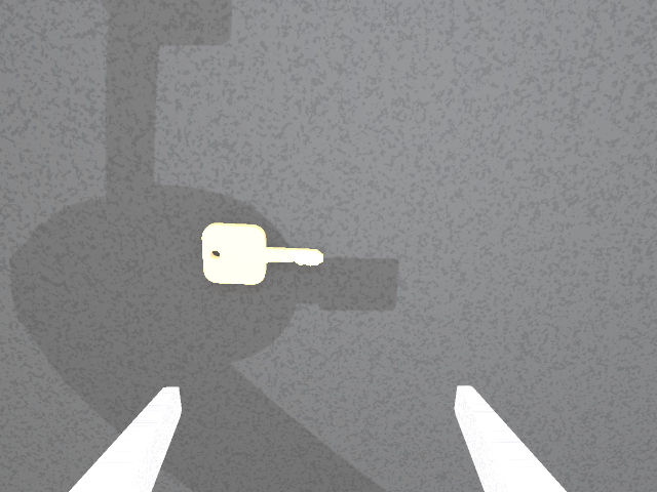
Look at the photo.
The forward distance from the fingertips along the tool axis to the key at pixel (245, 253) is 6.9cm.
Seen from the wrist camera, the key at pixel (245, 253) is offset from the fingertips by 3.1cm left.
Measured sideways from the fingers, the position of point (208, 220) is 4.6cm left.
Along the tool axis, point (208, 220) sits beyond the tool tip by 7.2cm.
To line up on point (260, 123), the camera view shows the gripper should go up.
